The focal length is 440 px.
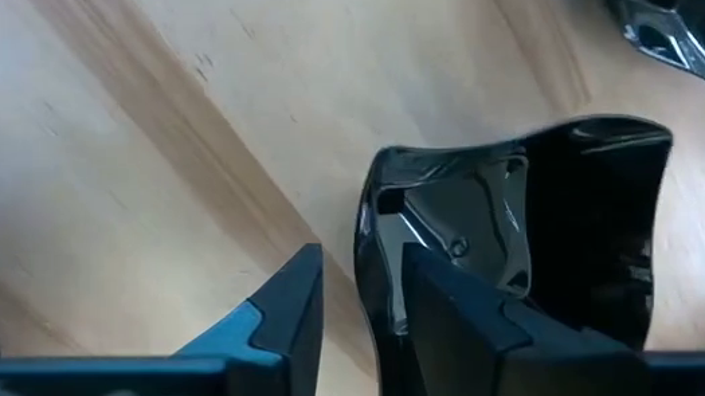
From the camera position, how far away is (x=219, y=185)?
119 millimetres

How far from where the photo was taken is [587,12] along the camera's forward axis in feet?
0.449

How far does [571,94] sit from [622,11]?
0.087ft

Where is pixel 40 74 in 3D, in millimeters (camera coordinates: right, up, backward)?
(-75, 30, -100)

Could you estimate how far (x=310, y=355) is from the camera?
0.270 feet

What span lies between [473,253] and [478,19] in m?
0.067

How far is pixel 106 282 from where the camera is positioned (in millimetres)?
117

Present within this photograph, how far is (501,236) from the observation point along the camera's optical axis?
0.119 m

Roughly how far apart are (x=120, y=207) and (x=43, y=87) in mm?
34

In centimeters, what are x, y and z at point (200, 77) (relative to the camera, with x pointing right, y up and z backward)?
(-3.9, 3.1, -11.1)

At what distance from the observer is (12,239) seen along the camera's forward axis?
108 millimetres

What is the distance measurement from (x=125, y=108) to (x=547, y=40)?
123 mm

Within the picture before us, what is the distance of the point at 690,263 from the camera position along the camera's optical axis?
0.590 feet

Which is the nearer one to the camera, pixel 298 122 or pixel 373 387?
pixel 298 122

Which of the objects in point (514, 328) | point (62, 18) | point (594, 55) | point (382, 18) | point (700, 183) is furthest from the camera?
point (700, 183)

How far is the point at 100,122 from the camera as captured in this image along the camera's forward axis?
0.107m

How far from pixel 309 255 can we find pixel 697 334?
0.188m

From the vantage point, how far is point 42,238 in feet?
0.360

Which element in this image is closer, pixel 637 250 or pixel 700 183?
pixel 637 250

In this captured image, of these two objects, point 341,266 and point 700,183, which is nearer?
point 341,266

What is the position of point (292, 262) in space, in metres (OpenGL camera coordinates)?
(-0.013, -0.014, -0.093)

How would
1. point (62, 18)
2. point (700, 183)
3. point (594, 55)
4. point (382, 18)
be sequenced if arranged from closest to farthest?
point (62, 18) → point (382, 18) → point (594, 55) → point (700, 183)

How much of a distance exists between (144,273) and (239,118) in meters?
0.051
